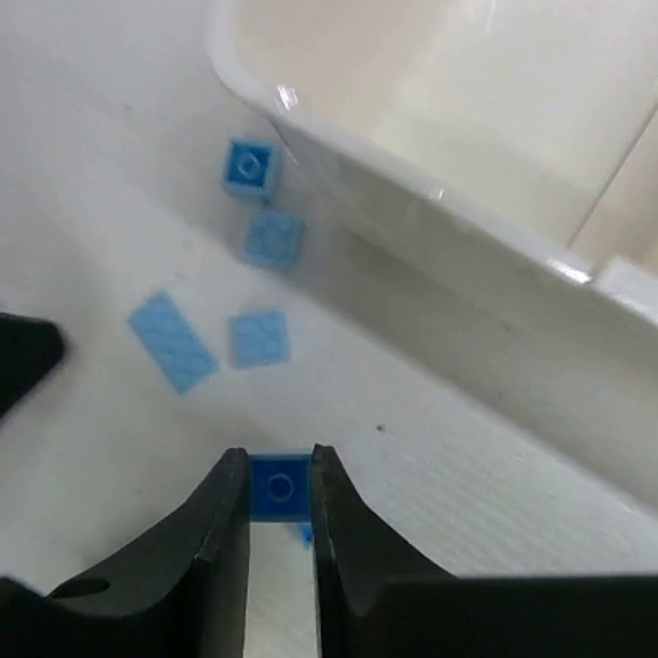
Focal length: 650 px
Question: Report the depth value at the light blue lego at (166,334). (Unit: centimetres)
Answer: 21.0 centimetres

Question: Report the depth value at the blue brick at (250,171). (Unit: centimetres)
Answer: 20.3 centimetres

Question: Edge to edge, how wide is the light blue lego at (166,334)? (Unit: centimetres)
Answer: 1.6 centimetres

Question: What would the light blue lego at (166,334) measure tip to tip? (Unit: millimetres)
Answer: 31 millimetres

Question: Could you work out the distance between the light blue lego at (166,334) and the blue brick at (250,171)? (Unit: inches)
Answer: 2.3 inches

